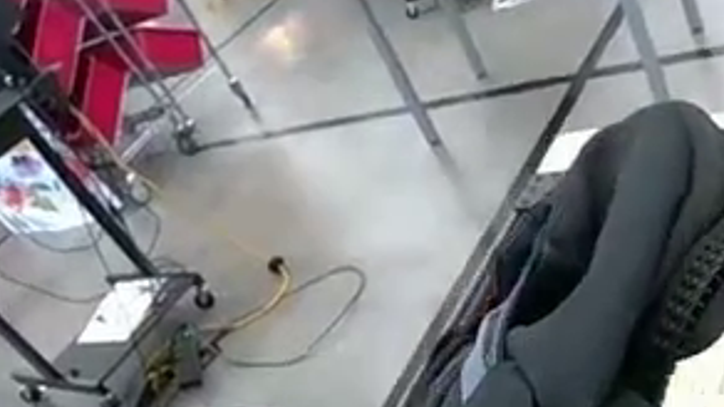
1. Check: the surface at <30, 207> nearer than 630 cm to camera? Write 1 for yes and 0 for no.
1
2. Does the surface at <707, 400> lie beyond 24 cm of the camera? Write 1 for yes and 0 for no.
1
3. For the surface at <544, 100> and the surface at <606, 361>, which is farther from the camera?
the surface at <544, 100>
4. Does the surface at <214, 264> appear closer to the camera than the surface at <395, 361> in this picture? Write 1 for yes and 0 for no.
0
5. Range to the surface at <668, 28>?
approx. 331 cm
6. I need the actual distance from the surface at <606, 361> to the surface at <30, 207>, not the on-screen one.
approx. 510 cm
